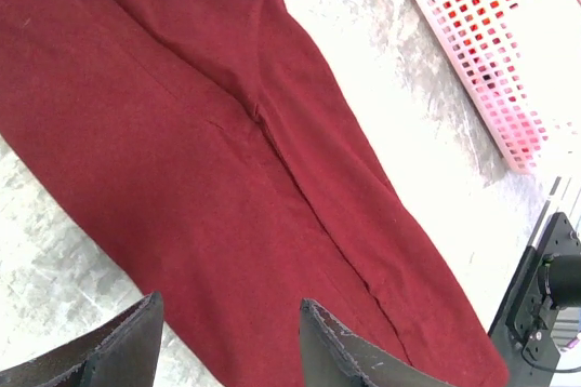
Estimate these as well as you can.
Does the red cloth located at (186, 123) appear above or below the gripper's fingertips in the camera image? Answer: above
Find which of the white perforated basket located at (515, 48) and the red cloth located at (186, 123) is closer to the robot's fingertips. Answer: red cloth
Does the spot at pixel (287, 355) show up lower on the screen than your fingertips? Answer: yes
